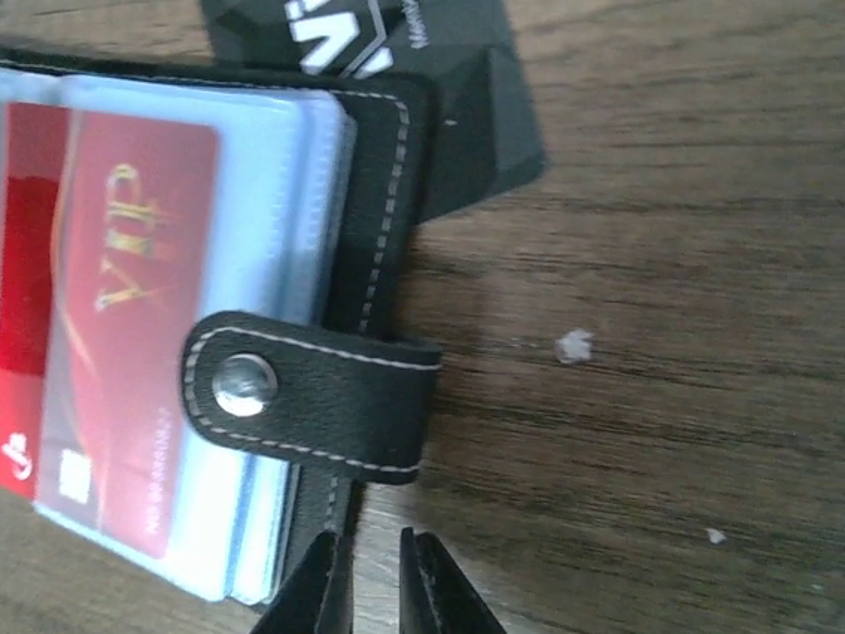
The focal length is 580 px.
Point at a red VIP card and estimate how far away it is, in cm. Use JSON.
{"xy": [131, 237], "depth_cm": 11.1}
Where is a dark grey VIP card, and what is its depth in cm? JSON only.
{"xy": [455, 44], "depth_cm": 9.5}
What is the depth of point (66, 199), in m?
0.117
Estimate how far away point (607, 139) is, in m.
0.088
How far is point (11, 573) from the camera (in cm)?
15.9
